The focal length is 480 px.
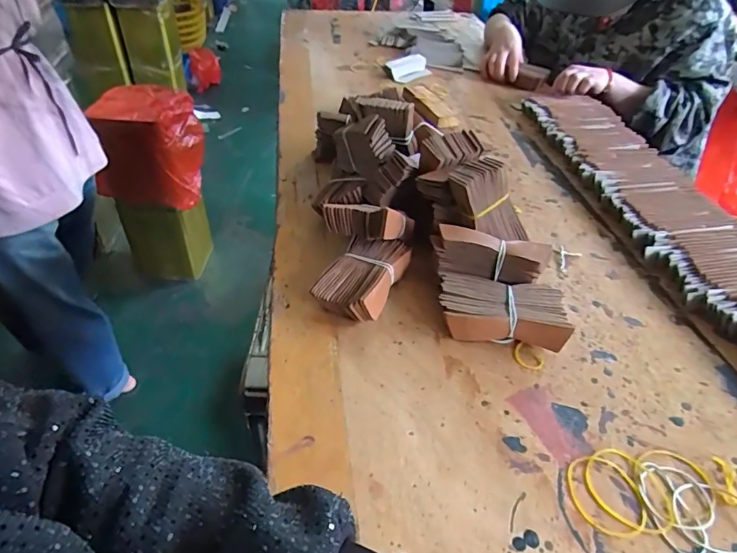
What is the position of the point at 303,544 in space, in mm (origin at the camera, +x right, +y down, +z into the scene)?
(-30, 122, 218)

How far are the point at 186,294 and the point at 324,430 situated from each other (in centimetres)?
148.8

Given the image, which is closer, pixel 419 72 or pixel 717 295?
pixel 717 295

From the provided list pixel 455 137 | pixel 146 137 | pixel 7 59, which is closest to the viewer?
pixel 455 137

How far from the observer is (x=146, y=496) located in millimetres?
241

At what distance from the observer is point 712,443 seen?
42.1cm

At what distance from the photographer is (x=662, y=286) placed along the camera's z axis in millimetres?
575

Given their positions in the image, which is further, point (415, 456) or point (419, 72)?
point (419, 72)

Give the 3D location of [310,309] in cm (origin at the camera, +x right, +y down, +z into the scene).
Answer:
(-6.5, 3.7, 52.7)

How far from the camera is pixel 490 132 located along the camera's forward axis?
884mm

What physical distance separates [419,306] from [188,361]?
126.7cm

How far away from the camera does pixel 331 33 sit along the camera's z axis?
1253 millimetres

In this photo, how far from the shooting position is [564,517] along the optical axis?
0.370 metres

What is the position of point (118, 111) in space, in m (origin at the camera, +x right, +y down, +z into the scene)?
(-0.793, -0.523, 1.504)

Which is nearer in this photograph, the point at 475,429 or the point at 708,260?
the point at 475,429

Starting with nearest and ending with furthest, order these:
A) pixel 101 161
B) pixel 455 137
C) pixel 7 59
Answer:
pixel 455 137, pixel 7 59, pixel 101 161

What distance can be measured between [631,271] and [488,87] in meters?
0.632

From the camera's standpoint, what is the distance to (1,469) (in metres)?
0.217

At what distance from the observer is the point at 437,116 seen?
85.9 cm

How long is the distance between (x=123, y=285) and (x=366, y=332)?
1.639 meters

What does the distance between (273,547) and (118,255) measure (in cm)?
188.3

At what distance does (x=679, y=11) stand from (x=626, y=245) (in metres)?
0.669

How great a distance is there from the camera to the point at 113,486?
23.9 centimetres
